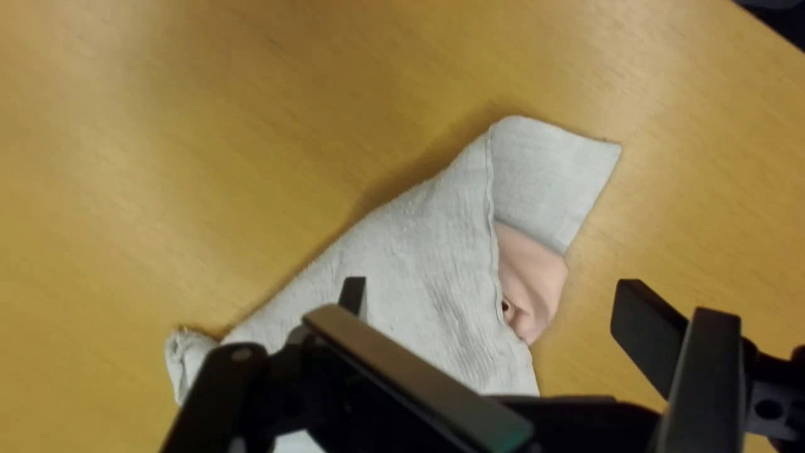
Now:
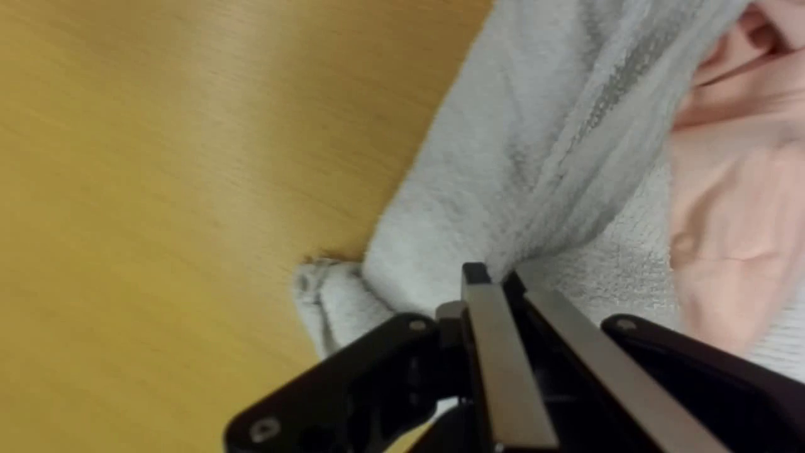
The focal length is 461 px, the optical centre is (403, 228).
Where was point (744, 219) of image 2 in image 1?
hidden
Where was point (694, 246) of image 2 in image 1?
hidden
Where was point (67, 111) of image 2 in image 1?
out of view
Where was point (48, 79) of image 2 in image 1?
out of view
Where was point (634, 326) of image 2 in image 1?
on the gripper
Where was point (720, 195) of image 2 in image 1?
hidden
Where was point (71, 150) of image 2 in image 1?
out of view
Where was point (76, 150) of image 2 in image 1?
out of view
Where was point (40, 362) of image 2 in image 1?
out of view
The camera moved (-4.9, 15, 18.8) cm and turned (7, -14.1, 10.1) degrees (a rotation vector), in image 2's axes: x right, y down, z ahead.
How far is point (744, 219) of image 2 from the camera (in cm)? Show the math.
Match in image 1: hidden, so can't triangulate
Depth by eye ≈ 19.5 cm
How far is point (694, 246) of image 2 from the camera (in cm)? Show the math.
Match in image 1: hidden, so can't triangulate
Depth by eye ≈ 20.0 cm
